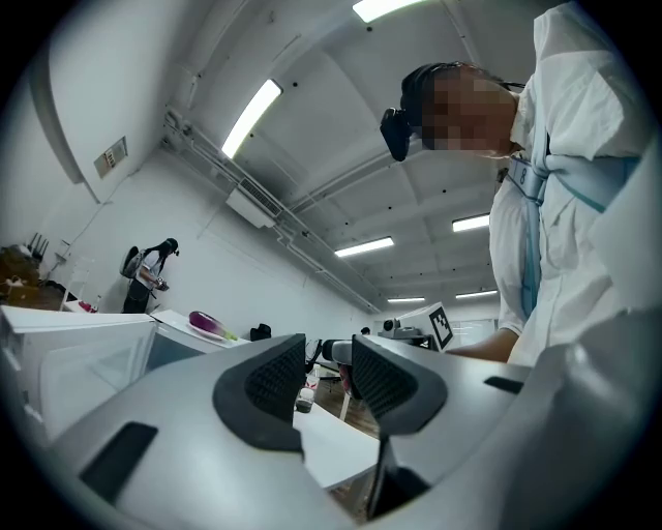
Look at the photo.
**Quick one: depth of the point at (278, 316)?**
3424 millimetres.

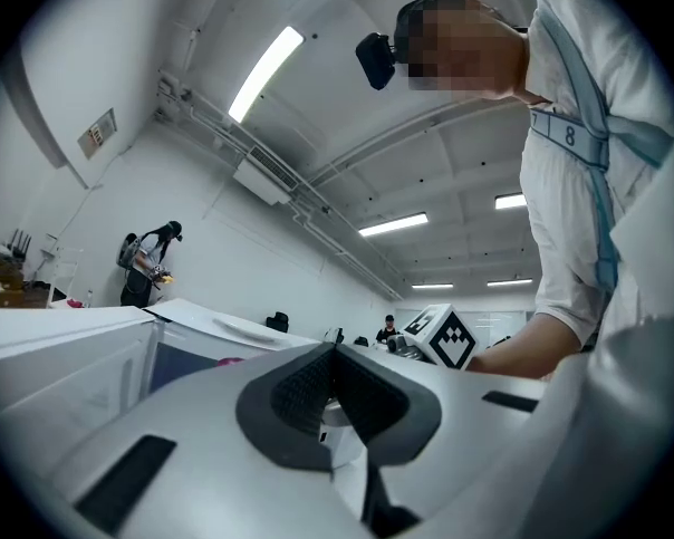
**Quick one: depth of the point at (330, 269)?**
4270 millimetres.

